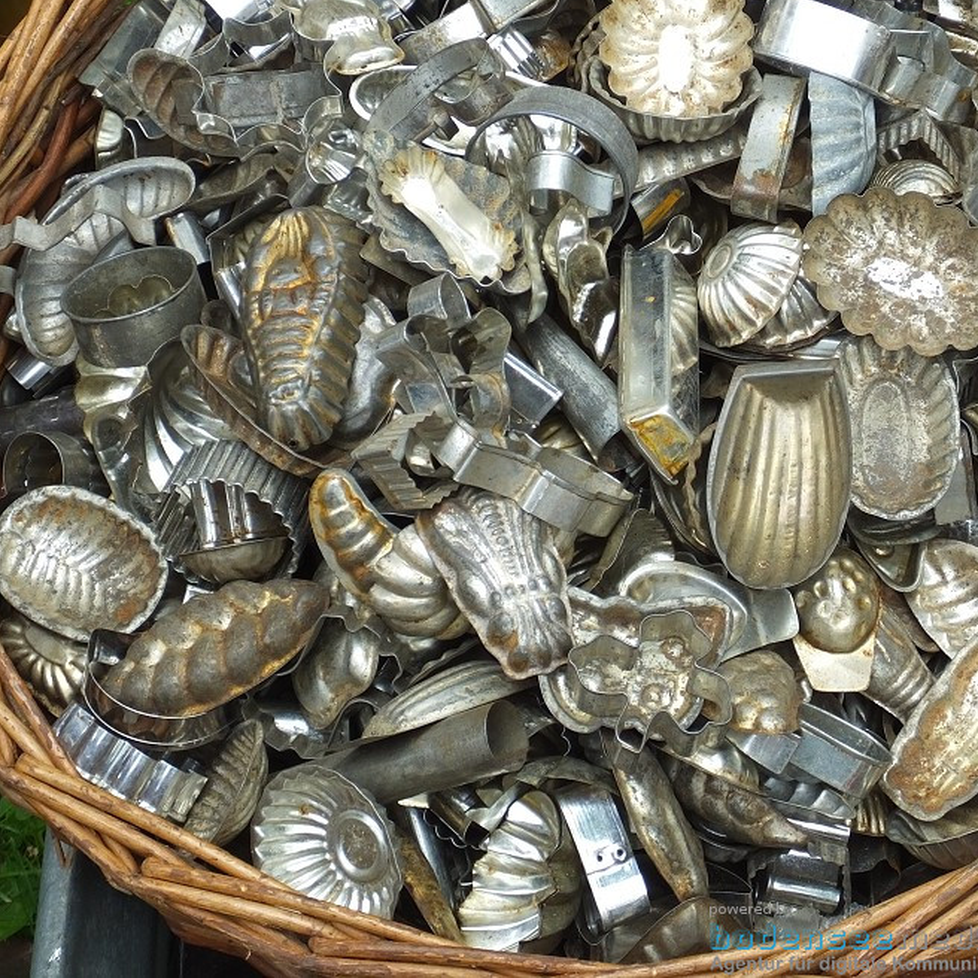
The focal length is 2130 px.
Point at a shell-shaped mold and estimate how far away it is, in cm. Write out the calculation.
Pixel: (304, 319)
Endpoints: (295, 449), (307, 207)
Span in pixels = √((307 - 295)² + (449 - 207)²) = 242 px
True span ≈ 8.7 cm
Distance = focal length × true span / span in pixels = 2130 × 8.7 / 242 = 76.6 cm
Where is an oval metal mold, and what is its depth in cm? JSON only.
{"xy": [76, 562], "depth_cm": 76.9}
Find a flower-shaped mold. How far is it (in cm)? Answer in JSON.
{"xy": [907, 272], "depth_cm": 79.7}
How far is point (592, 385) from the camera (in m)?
0.78
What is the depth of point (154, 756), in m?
0.75
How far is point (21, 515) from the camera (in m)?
0.77
